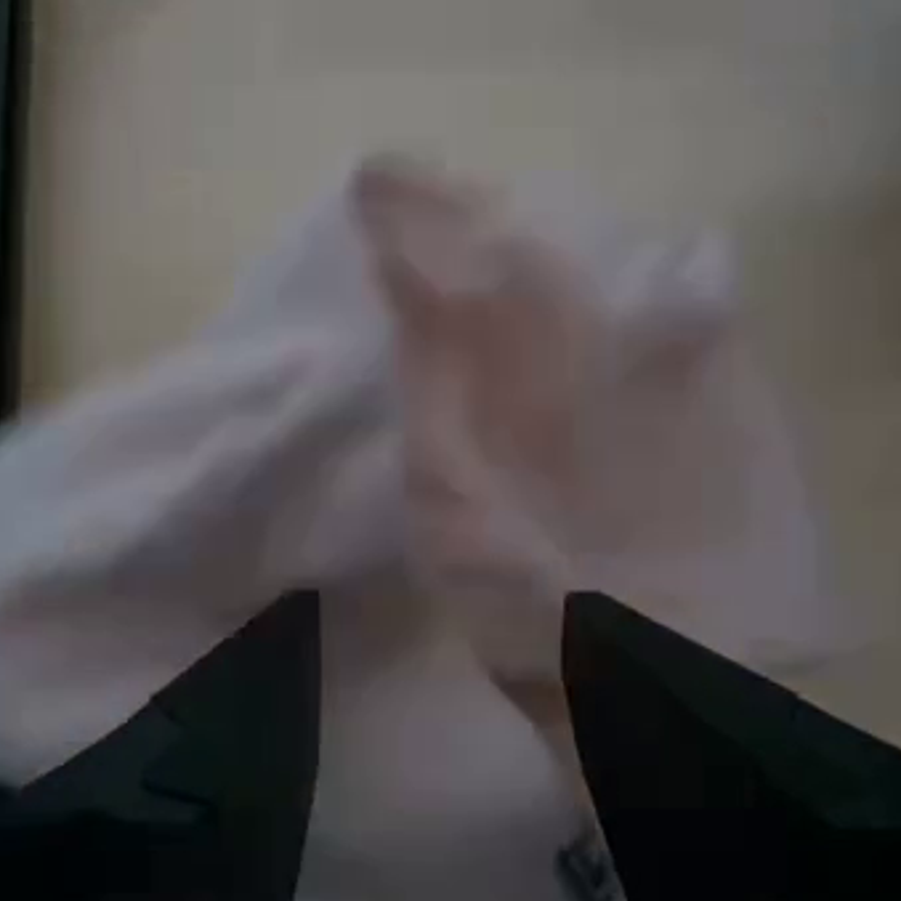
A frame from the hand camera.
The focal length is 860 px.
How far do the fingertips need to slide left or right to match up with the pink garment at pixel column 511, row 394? 13mm right
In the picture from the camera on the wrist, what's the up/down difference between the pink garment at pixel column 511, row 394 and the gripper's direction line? 22mm up
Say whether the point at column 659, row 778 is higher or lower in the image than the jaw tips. lower
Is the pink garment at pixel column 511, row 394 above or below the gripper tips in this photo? above
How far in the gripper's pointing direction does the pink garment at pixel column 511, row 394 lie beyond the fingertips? 39mm
